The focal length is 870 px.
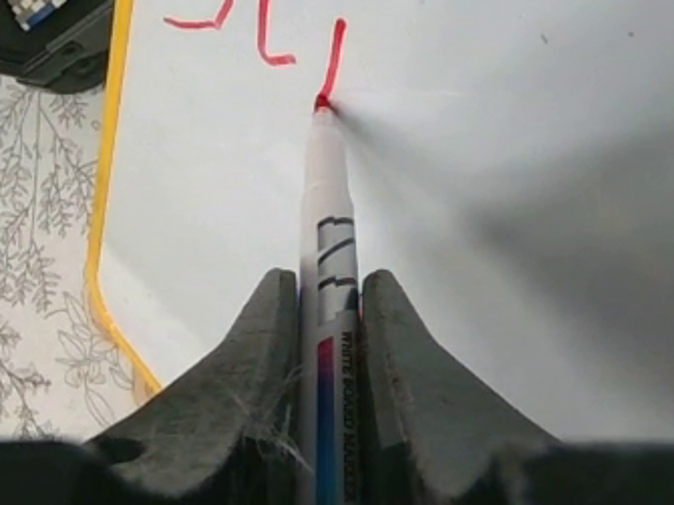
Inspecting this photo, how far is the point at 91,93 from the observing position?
1.296ft

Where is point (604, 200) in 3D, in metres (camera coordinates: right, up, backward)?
(0.045, 0.009, -0.145)

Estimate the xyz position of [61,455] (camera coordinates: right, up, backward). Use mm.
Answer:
(-11, -8, -35)

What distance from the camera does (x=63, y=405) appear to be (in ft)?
1.269

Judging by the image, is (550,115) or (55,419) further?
(55,419)

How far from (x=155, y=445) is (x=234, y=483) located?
1.6 centimetres

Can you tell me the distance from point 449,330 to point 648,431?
1.85 inches

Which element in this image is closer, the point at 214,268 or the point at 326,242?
the point at 326,242

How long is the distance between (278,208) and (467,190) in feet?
0.216

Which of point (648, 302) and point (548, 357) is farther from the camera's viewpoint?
point (548, 357)

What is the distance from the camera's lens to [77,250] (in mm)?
391

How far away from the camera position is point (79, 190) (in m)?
0.393

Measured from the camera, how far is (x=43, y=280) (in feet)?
1.293

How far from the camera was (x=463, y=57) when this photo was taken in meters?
0.151

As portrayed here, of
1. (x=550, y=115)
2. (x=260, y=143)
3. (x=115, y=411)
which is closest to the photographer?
(x=550, y=115)

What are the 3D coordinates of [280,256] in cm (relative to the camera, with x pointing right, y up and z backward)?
(-1.5, -0.1, -23.1)

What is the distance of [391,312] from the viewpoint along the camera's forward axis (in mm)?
121

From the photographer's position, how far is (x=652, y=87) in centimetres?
12.8

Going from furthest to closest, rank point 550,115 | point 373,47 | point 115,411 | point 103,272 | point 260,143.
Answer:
point 115,411 → point 103,272 → point 260,143 → point 373,47 → point 550,115

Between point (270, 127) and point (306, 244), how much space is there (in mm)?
61

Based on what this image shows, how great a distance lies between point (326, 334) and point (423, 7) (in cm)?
6.1

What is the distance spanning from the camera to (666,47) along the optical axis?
0.403ft

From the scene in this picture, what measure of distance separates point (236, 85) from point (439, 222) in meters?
0.063
